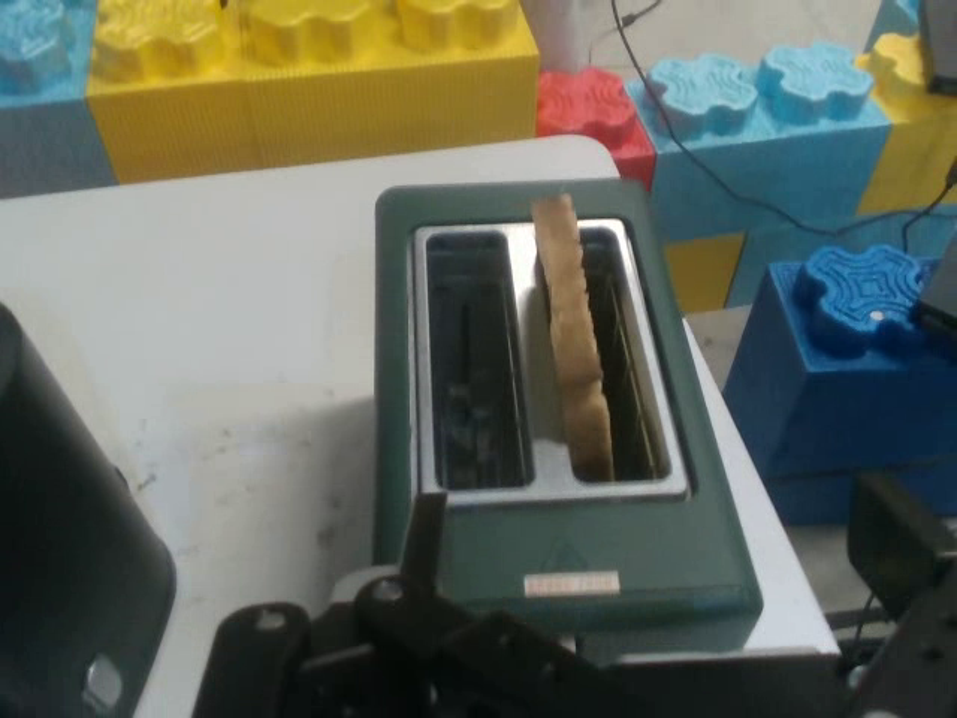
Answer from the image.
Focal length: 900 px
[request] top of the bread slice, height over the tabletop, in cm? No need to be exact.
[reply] about 21 cm
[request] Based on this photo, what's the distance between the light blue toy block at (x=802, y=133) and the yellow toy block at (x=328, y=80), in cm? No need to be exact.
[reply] about 58 cm
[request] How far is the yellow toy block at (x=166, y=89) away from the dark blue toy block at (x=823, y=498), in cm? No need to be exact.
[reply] about 83 cm
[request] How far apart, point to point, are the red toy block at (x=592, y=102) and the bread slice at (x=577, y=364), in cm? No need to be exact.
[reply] about 85 cm
